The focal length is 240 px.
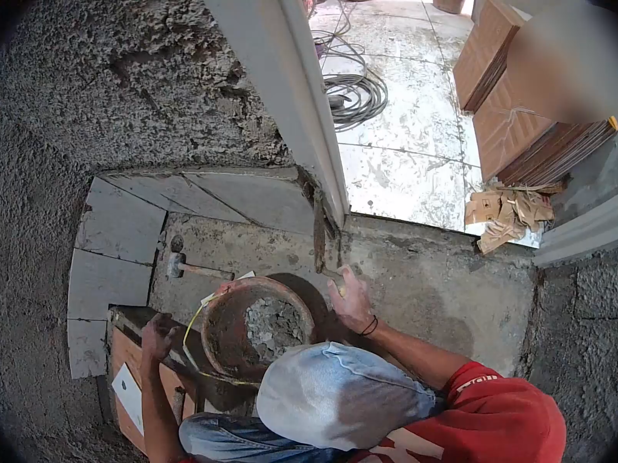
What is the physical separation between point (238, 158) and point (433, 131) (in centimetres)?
59.6

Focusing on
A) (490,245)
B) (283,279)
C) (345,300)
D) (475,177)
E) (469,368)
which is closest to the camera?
(469,368)

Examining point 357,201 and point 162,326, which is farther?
point 357,201

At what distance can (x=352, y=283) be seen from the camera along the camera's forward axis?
44.8cm

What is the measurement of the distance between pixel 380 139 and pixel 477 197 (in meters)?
0.327

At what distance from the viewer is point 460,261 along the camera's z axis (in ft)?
1.975

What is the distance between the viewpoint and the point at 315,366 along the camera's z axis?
223mm

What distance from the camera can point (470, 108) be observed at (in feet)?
1.880

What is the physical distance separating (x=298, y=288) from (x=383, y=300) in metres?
0.273

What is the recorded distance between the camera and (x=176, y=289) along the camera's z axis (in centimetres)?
85.1

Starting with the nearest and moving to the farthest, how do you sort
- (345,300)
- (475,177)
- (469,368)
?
(469,368) → (345,300) → (475,177)

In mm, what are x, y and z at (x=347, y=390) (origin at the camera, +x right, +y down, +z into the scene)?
(41, 172, 212)

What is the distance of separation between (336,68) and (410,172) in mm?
529

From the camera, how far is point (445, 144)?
1.946 feet

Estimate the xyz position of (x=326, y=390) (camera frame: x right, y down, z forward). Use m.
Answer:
(0.017, 0.162, 0.203)

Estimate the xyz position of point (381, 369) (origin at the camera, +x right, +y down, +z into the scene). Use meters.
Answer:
(0.097, 0.185, 0.269)

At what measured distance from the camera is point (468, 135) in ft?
1.929

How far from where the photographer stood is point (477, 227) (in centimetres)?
51.6

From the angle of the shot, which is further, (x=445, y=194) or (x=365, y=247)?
(x=365, y=247)

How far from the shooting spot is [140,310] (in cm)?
82.3

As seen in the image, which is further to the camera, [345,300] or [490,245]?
[490,245]

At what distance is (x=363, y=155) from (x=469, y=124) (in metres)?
0.405

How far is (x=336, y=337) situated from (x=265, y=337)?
211 mm
